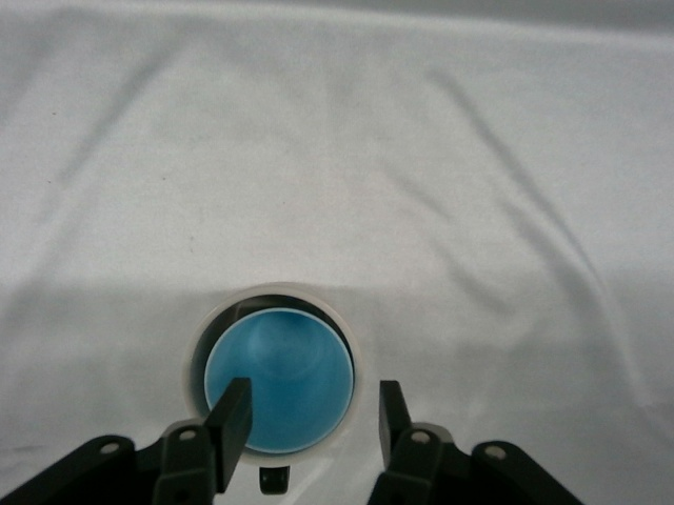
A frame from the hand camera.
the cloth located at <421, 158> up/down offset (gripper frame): 12.3cm up.
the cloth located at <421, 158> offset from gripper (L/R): 7.0cm right.
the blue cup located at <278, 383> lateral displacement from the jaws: 2.6cm left.
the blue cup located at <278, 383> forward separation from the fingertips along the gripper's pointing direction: 7.5cm.
